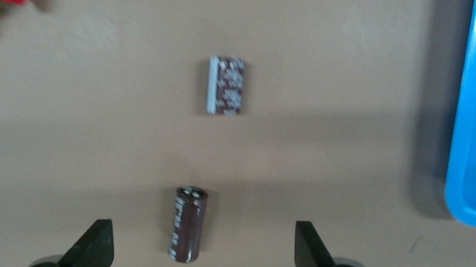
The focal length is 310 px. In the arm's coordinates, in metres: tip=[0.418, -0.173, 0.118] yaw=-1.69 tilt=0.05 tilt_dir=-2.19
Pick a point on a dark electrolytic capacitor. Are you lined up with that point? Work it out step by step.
Dark electrolytic capacitor: at (191, 198)
Where the gripper would land: (206, 173)
Offset right in the image ≈ -0.013 m
Offset up in the image ≈ -0.016 m
Image right, in the arm's axes = (cos(yaw), sin(yaw)) = (cos(-1.69), sin(-1.69)) = (-0.119, -0.993)
Image up, in the arm's axes = (-sin(yaw), cos(yaw)) = (0.993, -0.119)
Move = offset right × image right + offset up × image up = -0.013 × (-0.119, -0.993) + (-0.016) × (0.993, -0.119) = (-0.014, 0.015) m
New position = tip + move = (0.418, -0.173) + (-0.014, 0.015) = (0.404, -0.158) m
Length of the move = √((-0.014)² + 0.015²) = 0.021 m
Lined up (within 0.02 m)? 0.021 ≥ 0.02, so no
